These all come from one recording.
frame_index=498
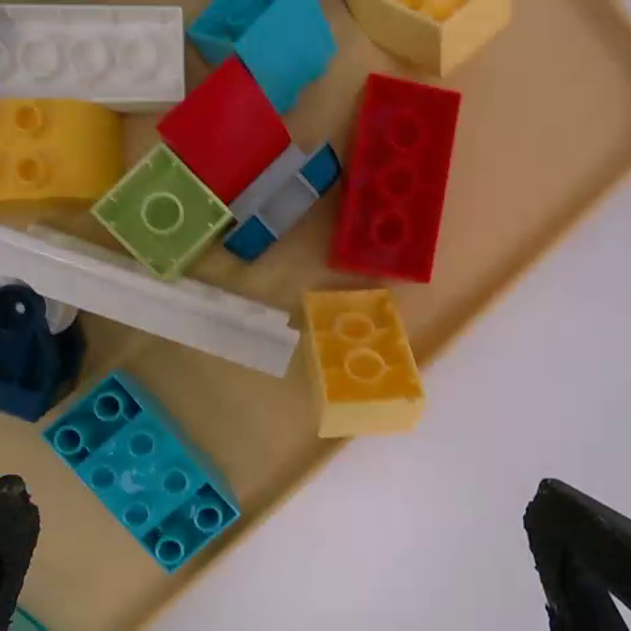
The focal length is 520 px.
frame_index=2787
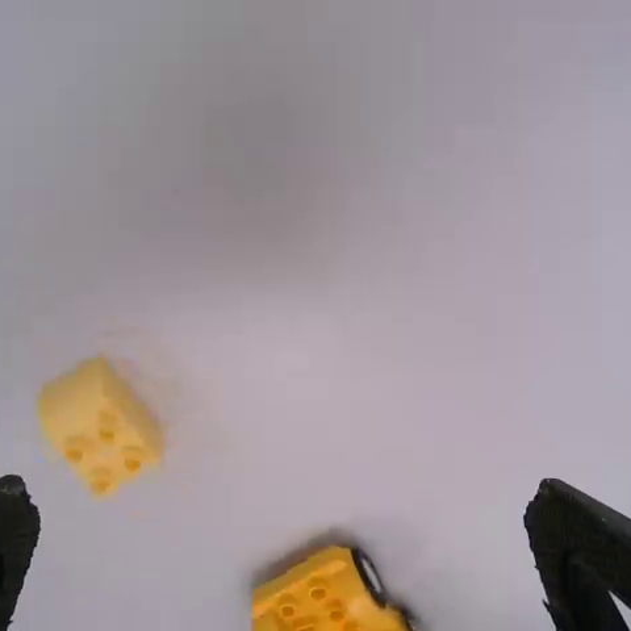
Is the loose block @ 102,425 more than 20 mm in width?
Yes
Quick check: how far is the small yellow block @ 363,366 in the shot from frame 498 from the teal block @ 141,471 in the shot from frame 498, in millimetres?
About 80 mm
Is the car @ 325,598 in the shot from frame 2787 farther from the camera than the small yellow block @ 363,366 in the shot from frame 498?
Yes
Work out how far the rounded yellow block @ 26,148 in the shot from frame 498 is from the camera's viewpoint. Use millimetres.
About 161 mm
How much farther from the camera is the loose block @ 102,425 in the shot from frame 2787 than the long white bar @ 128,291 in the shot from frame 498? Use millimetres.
55 mm
